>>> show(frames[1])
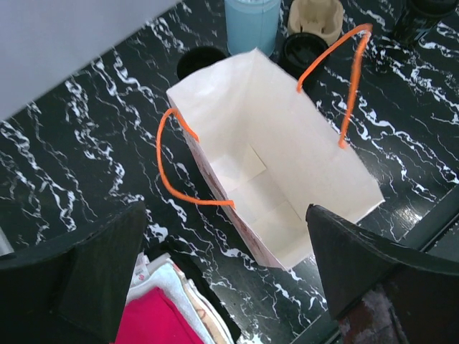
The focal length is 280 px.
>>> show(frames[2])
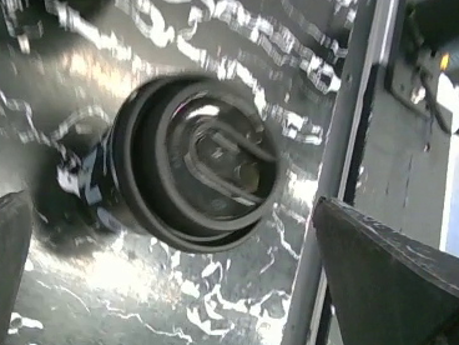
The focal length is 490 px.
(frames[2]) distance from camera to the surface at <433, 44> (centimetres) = 52.4
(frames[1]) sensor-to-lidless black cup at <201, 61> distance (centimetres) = 48.9
